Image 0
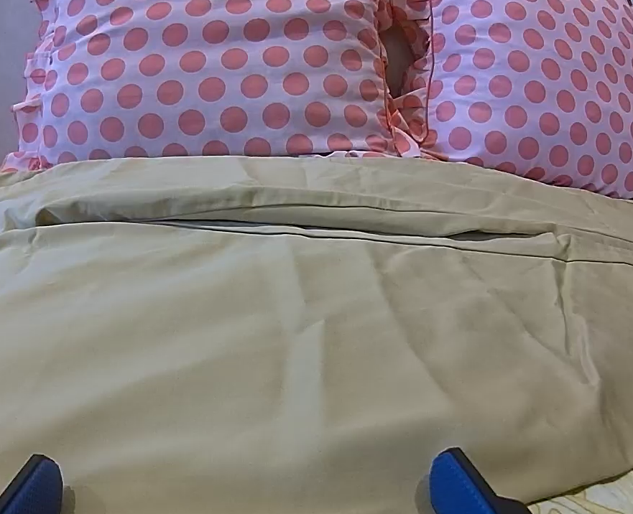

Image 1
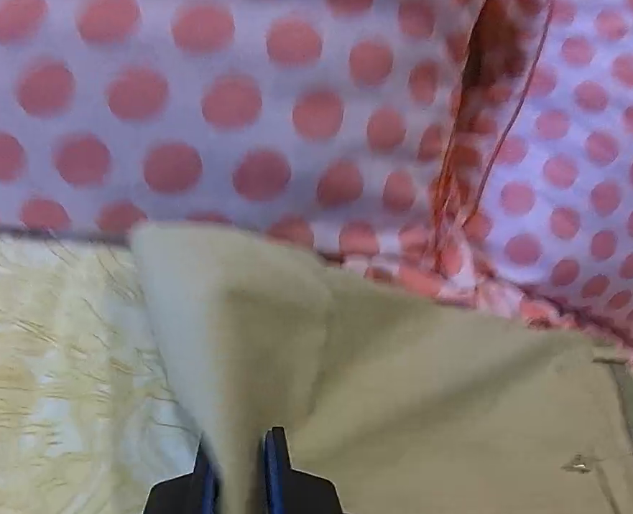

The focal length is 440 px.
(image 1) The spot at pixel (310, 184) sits 23.4 cm from the camera.
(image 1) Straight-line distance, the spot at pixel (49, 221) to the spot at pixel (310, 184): 13.8 cm.
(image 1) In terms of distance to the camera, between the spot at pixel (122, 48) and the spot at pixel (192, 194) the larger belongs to the spot at pixel (192, 194).
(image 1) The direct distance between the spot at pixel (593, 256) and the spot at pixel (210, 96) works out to 30.8 cm.
